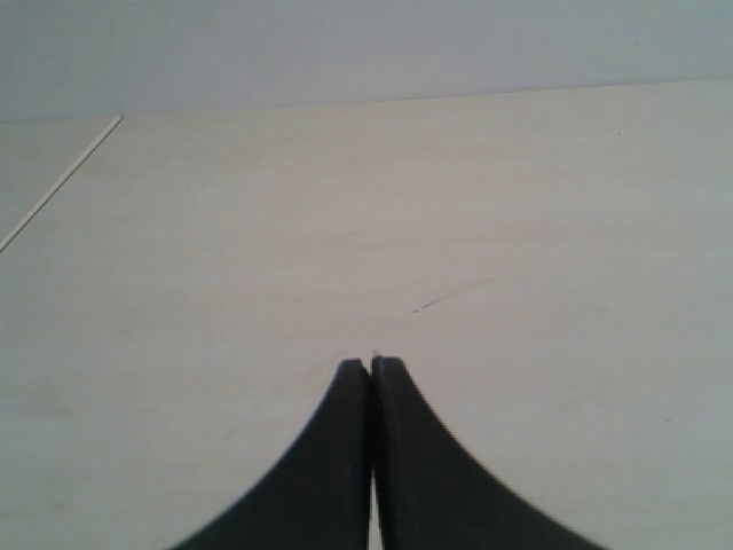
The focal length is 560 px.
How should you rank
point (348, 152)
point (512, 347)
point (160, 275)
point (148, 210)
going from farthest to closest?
point (348, 152) > point (148, 210) > point (160, 275) > point (512, 347)

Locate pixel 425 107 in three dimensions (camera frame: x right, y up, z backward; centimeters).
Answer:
(6.9, 16.1, -63.8)

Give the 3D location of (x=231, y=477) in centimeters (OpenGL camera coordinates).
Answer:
(-6.7, -11.6, -28.9)

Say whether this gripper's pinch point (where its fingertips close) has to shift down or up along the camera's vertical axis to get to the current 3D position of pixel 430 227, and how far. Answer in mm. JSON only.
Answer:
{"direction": "up", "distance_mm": 50}

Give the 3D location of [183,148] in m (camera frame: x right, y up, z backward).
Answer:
(-0.192, 0.108, -0.603)

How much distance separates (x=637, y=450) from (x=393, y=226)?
0.786 ft

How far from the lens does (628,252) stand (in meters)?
0.403

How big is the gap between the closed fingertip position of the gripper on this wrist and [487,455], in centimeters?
19.1

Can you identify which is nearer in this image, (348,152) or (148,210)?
(148,210)

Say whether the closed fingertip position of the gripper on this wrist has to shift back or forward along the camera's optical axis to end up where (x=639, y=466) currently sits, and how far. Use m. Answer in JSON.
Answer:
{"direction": "forward", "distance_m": 0.155}

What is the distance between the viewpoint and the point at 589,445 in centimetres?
28.7

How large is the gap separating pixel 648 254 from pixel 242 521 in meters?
0.398

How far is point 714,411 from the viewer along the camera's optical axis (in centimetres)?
29.6

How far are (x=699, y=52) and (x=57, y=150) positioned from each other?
69.9cm

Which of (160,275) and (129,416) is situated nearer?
(129,416)

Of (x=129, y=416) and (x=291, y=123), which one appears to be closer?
(x=129, y=416)

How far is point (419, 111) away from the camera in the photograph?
0.629 m

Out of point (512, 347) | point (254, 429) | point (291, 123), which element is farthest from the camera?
point (291, 123)

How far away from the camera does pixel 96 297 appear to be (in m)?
0.418

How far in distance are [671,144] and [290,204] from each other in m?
0.350

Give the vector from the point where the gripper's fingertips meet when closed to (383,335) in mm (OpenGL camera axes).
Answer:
(10, -23, -240)

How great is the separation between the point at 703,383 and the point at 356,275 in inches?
8.74

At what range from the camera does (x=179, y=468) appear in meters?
0.297

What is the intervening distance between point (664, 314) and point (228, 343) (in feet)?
0.906

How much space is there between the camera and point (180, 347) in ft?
1.210

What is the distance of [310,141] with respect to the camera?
1.956ft

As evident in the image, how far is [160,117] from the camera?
0.670 m
